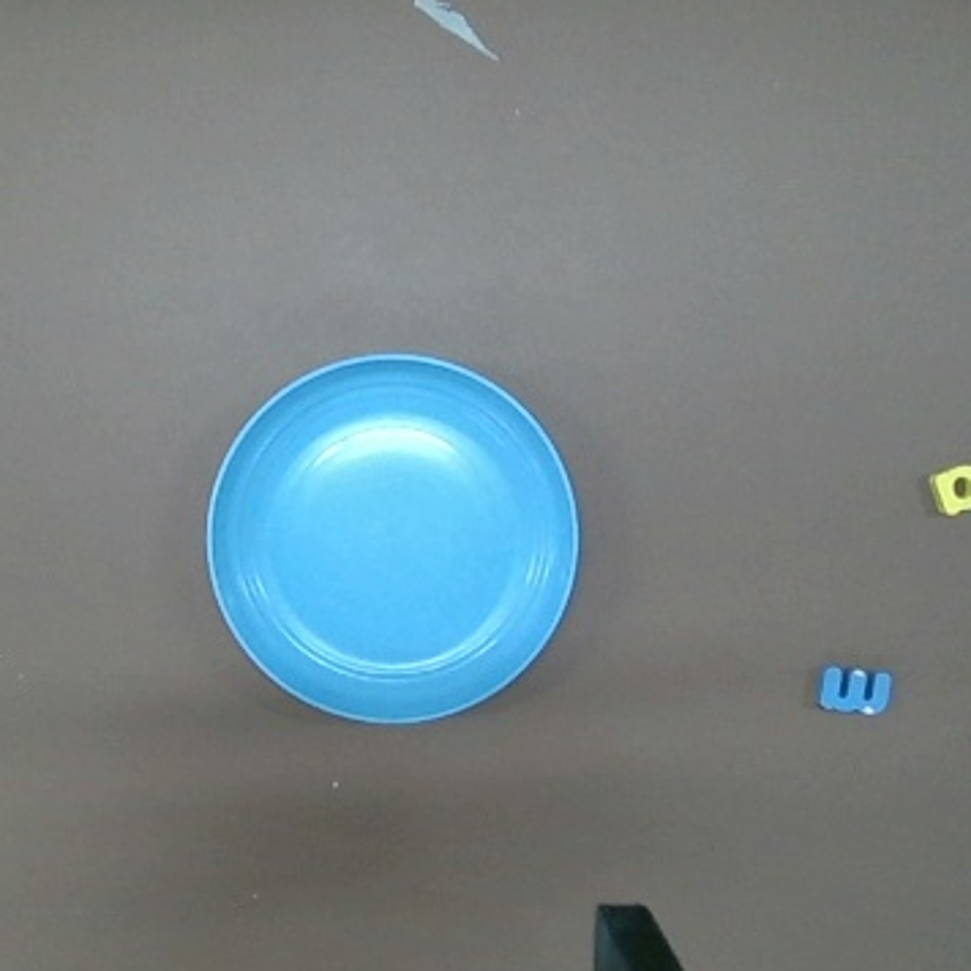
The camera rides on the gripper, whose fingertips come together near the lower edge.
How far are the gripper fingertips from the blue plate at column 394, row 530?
42.4 centimeters.
